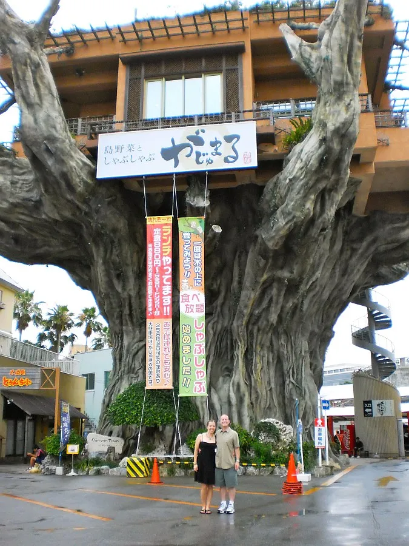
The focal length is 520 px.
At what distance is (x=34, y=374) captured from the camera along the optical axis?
21984mm

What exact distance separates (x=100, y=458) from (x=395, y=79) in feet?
60.1

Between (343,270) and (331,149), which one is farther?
(343,270)

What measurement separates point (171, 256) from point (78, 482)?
6960 millimetres

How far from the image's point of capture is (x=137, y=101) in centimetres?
1831

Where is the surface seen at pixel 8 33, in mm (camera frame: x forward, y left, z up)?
(14719, 5517, 6738)

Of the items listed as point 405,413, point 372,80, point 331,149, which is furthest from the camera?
point 405,413

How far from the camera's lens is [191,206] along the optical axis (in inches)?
679

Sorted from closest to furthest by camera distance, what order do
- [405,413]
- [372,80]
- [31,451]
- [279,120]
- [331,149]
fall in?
[331,149], [279,120], [372,80], [31,451], [405,413]

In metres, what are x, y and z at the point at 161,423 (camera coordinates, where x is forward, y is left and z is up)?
(15.58, 1.28, -4.47)

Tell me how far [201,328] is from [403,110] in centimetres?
1007

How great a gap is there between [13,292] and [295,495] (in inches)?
1035

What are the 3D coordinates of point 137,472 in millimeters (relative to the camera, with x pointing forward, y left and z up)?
(14320, 1845, -5459)

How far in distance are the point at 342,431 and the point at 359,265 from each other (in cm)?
1658

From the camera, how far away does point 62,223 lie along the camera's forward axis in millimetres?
18438

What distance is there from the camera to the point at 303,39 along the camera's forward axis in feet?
62.2

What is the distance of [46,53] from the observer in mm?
15820

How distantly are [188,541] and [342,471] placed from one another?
11920 mm

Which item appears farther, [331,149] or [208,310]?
[208,310]

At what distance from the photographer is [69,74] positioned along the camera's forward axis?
2039 cm

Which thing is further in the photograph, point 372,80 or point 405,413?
point 405,413

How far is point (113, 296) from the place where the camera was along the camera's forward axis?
19109 millimetres

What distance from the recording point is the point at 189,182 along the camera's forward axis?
17.1 metres
